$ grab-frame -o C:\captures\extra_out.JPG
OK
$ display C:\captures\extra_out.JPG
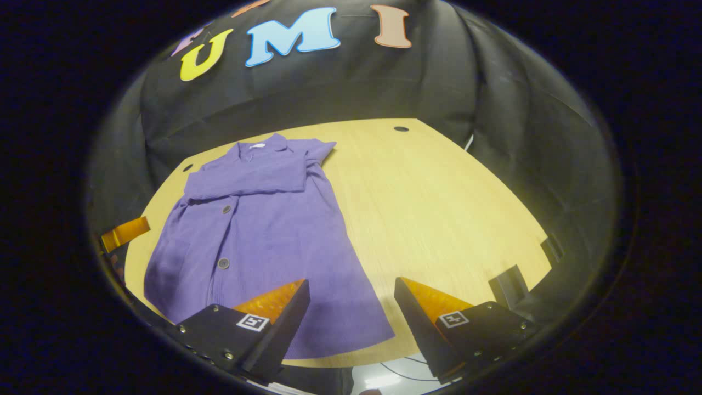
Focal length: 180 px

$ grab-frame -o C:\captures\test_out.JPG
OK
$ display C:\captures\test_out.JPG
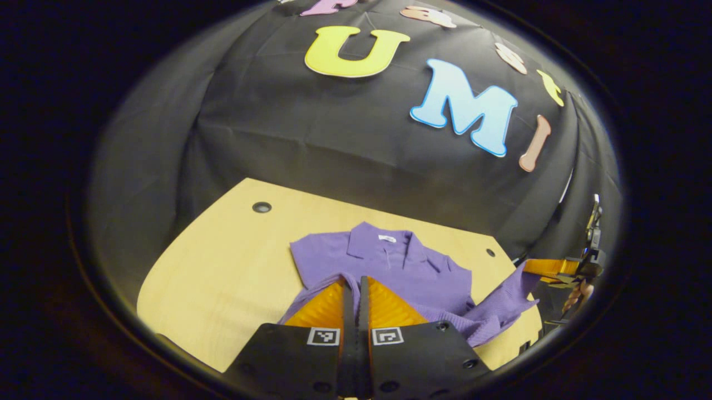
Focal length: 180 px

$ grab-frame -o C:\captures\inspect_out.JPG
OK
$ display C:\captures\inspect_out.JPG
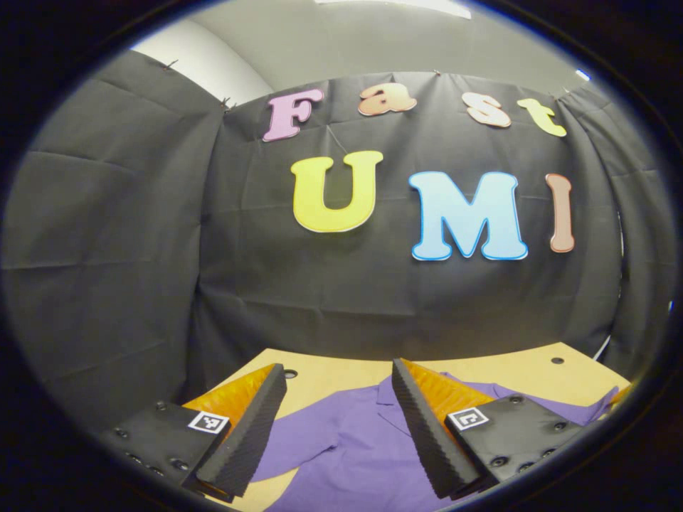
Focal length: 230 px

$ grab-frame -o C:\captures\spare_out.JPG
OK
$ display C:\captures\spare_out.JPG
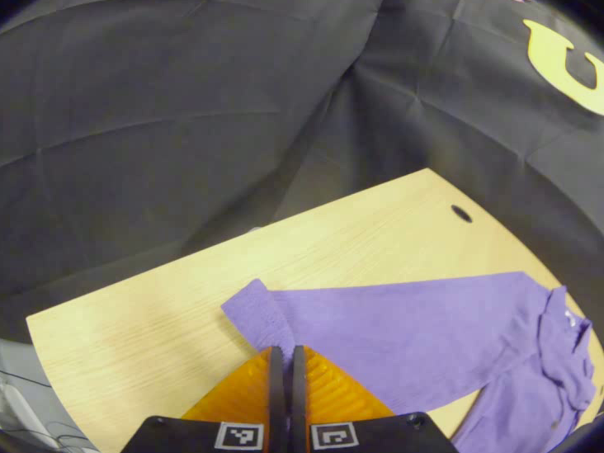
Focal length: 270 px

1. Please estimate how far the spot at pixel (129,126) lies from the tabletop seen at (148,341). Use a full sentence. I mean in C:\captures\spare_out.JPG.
A straight line from the spot at pixel (129,126) to the tabletop seen at (148,341) would be 57.8 centimetres long.
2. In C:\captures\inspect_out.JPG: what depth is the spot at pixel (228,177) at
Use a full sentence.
The spot at pixel (228,177) has a depth from the camera of 104.1 centimetres.
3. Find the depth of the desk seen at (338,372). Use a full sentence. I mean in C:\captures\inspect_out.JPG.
The desk seen at (338,372) lies at roughly 61.6 centimetres from the camera.
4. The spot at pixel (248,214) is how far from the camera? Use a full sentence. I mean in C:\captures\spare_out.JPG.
The z-distance from the camera to the spot at pixel (248,214) is 101.3 centimetres.
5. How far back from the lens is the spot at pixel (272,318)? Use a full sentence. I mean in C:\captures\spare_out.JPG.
Looking through the camera, the spot at pixel (272,318) is about 16.2 centimetres away.
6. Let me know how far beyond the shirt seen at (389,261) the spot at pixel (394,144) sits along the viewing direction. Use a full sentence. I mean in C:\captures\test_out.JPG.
The depth of the spot at pixel (394,144) minus the depth of the shirt seen at (389,261) comes out to 12.5 centimetres.
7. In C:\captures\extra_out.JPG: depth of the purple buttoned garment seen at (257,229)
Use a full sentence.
The camera depth at the purple buttoned garment seen at (257,229) is 24.0 centimetres.
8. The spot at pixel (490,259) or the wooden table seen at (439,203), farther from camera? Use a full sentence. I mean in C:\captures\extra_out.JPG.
From the camera's viewpoint, the farther of the spot at pixel (490,259) and the wooden table seen at (439,203) is the wooden table seen at (439,203).
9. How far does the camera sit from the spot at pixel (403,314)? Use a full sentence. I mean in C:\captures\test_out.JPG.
The camera depth at the spot at pixel (403,314) is 8.6 centimetres.
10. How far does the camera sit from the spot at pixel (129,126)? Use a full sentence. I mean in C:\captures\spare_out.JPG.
The z-distance from the camera to the spot at pixel (129,126) is 48.0 centimetres.
